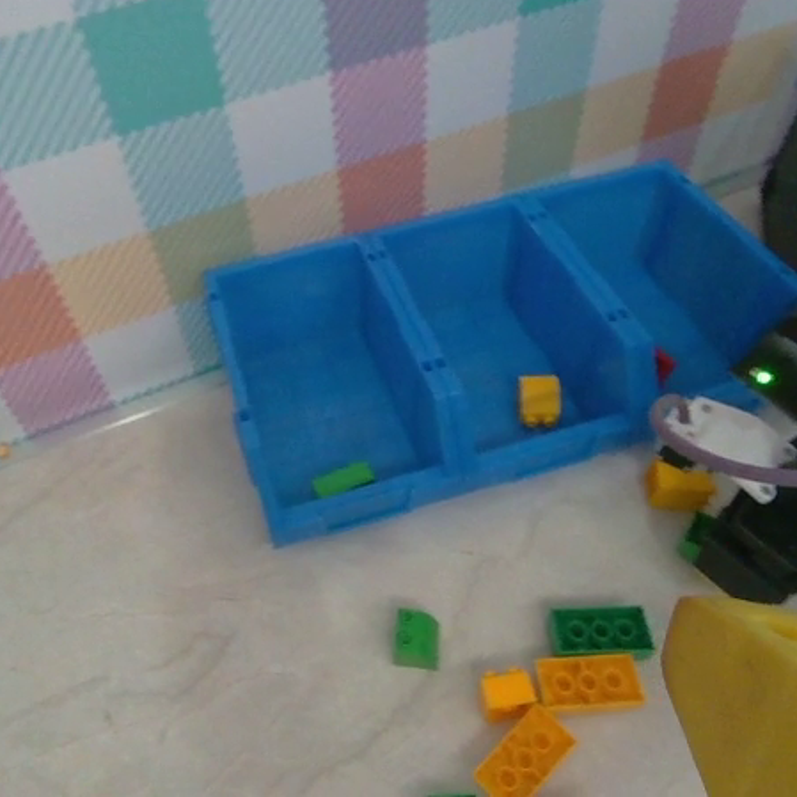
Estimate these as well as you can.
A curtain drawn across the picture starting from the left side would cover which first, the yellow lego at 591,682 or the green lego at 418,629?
the green lego
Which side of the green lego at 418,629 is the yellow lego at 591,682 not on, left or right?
left
